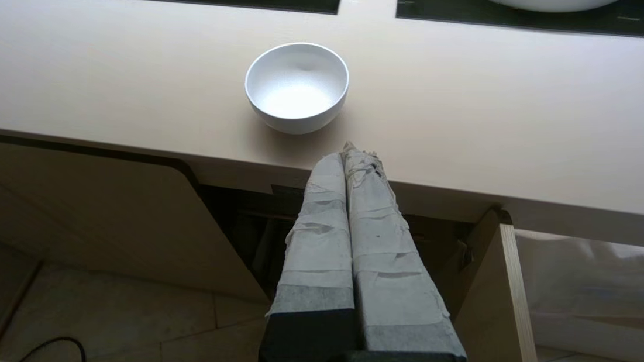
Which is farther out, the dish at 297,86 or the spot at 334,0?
The spot at 334,0.
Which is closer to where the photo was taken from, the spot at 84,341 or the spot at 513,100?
The spot at 513,100.
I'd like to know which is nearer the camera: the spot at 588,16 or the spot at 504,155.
The spot at 504,155.
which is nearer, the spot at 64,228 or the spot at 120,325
The spot at 64,228.
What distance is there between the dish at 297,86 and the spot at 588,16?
432 millimetres.
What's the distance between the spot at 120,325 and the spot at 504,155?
1312 millimetres.
